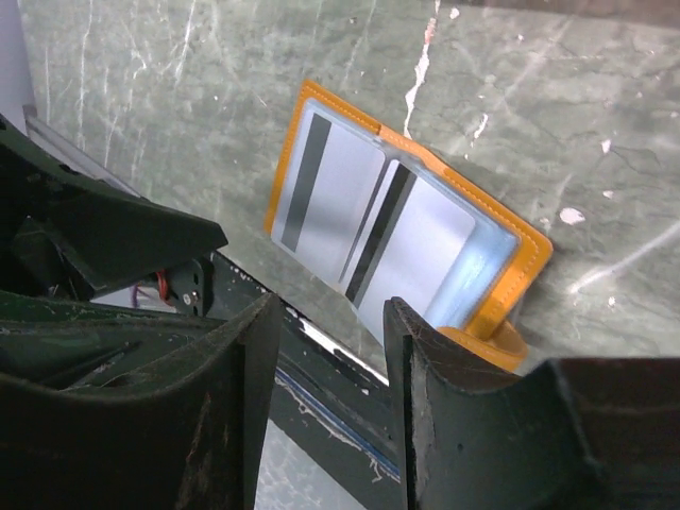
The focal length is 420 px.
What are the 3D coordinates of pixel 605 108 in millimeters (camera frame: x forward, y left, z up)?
(150, -93, 52)

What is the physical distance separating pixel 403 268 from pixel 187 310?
0.809ft

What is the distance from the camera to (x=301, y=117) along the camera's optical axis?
8.98 inches

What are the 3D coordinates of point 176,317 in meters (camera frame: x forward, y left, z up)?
(0.161, 0.066, -0.025)

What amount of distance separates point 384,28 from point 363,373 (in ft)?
0.646

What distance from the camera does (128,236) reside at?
21.5 cm

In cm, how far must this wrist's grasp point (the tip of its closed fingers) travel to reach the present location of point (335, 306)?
12.1

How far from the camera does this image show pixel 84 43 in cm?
38.2

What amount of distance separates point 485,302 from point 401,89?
0.106 metres

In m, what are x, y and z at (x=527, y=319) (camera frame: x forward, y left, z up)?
(0.190, -0.082, -0.031)

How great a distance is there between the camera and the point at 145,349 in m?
0.156

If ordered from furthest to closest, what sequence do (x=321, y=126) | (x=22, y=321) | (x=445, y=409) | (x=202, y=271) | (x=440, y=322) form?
(x=202, y=271)
(x=321, y=126)
(x=440, y=322)
(x=22, y=321)
(x=445, y=409)

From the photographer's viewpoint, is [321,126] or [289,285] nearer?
[321,126]

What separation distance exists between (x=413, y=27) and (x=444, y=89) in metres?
0.032

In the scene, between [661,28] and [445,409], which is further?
[661,28]

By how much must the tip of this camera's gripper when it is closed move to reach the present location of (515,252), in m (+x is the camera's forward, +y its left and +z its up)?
(0.014, -0.069, 0.017)

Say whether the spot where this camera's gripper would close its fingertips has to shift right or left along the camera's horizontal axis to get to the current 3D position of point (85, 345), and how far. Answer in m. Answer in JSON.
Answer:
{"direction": "left", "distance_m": 0.090}

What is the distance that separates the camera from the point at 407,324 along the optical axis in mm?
111

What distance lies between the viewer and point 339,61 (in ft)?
0.703

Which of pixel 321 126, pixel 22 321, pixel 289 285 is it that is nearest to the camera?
pixel 22 321

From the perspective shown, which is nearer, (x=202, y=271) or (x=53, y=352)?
(x=53, y=352)

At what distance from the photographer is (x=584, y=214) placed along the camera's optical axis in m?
0.163

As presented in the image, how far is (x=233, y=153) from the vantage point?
29.0cm

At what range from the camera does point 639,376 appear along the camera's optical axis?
0.033 m

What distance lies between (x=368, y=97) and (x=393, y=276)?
9.1 centimetres

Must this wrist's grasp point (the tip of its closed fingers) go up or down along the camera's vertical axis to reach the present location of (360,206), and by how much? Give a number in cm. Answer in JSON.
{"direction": "up", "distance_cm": 4.0}

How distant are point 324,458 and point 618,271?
245 mm
